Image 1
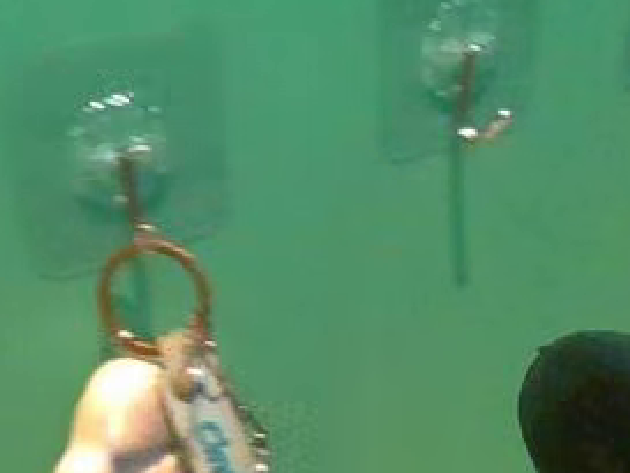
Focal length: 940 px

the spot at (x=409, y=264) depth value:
28.1 centimetres
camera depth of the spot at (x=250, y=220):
24.3 centimetres
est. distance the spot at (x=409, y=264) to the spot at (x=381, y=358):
3.2 centimetres
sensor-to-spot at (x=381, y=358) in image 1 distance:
29.1 centimetres
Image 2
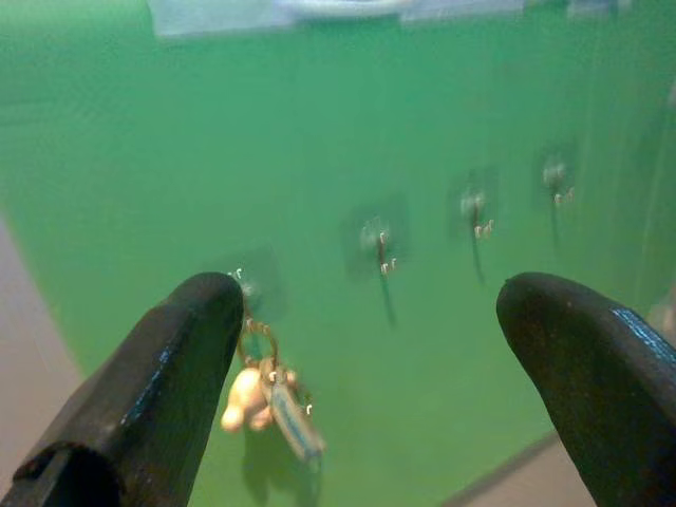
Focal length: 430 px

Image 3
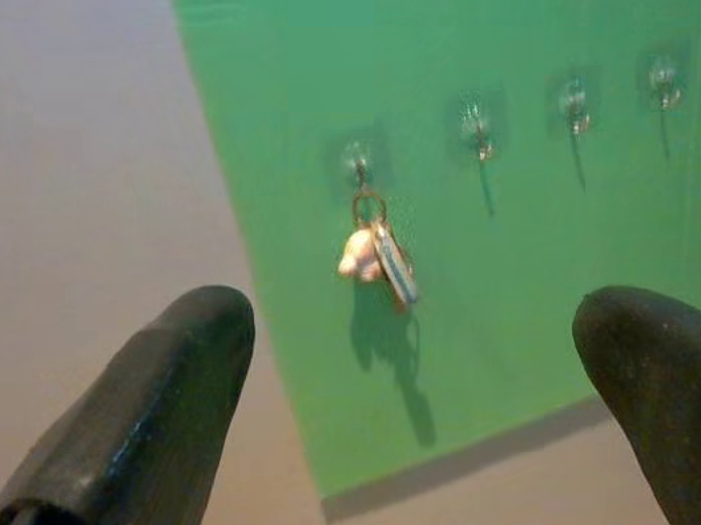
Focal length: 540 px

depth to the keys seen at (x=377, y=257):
38.1 centimetres
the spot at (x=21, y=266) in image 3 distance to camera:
36.2 centimetres
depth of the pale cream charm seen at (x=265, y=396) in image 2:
26.9 centimetres
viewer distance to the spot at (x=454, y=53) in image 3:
37.4 centimetres
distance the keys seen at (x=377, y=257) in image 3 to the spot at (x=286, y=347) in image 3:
10.7 centimetres
